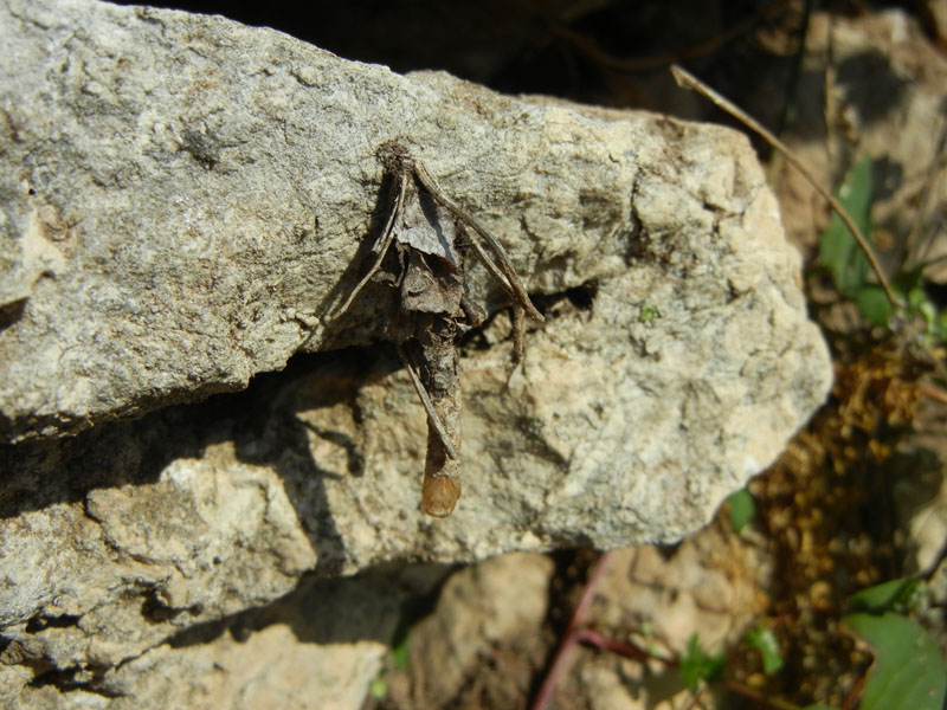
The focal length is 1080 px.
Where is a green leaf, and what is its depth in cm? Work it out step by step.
Location: (841, 234)
Endpoints: (842, 292), (863, 157)
Size in pixels = sqrt((863 - 842)^2 + (292 - 157)^2) = 137 px
Physical size: about 1.1 cm
Depth = focal length * physical size / size in pixels = 1080 * 1.1 / 137 = 8.7 cm
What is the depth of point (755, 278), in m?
0.071
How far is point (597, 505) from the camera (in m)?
0.071
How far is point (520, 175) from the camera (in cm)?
6.3
